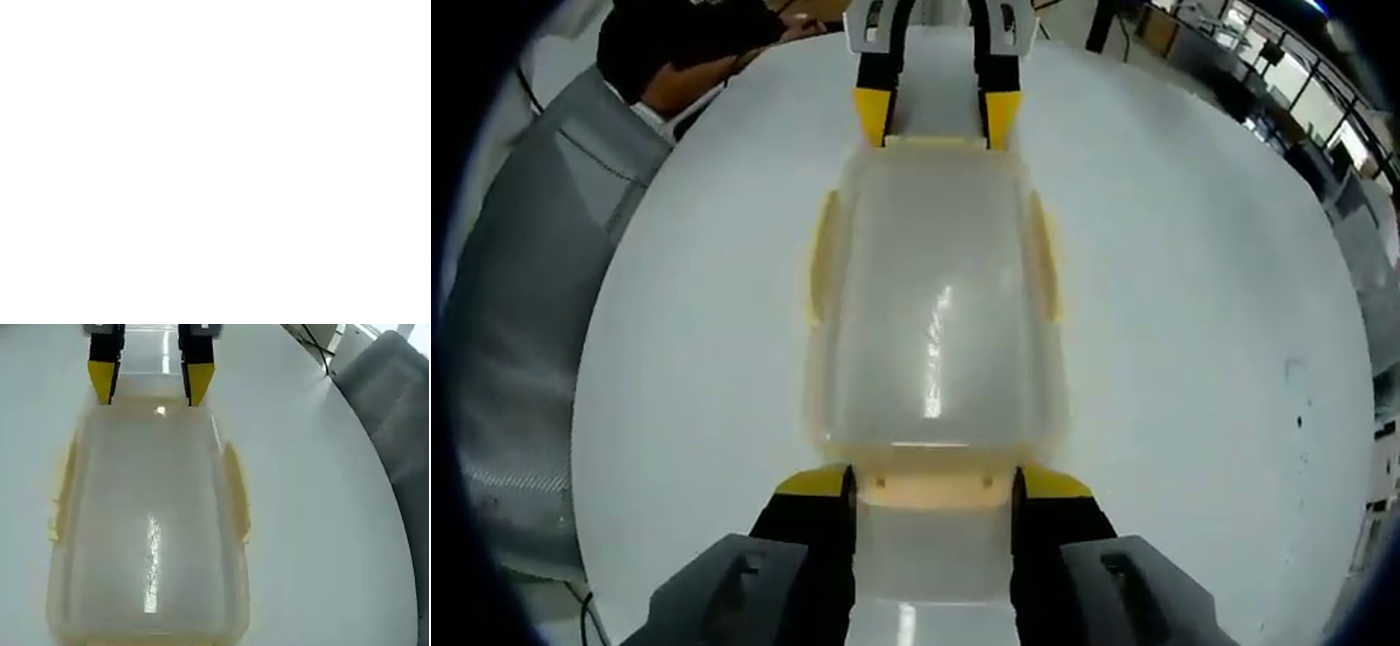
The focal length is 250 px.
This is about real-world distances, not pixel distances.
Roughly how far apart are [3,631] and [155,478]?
13.6cm

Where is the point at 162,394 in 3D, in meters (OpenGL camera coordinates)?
(-0.043, 0.086, -0.217)

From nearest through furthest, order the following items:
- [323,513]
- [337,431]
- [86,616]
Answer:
[86,616] → [323,513] → [337,431]

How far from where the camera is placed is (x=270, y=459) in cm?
20.0

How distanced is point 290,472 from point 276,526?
0.178 ft

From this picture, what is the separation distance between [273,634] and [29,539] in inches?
6.30

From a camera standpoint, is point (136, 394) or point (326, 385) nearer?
point (136, 394)

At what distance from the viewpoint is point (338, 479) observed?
21.3 cm

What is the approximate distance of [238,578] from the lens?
0.133 meters

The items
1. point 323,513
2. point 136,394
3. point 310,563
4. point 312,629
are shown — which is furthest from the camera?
point 136,394

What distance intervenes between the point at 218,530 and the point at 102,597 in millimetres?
77

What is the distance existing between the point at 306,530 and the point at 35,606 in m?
0.184

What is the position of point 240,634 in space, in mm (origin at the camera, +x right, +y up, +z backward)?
(18, -78, -116)

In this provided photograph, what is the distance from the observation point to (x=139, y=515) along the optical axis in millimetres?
140

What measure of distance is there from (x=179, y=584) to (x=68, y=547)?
2.61 inches

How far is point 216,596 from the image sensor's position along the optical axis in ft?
0.408

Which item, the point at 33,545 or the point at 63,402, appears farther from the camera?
the point at 63,402

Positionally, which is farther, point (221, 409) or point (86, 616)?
point (221, 409)

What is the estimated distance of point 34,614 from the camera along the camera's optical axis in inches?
3.70

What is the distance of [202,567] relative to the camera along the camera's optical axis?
13.2cm

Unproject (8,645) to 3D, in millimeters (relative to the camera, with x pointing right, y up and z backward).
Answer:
(-110, -85, -78)

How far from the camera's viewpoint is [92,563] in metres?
0.116

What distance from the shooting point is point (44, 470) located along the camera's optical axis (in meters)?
0.146
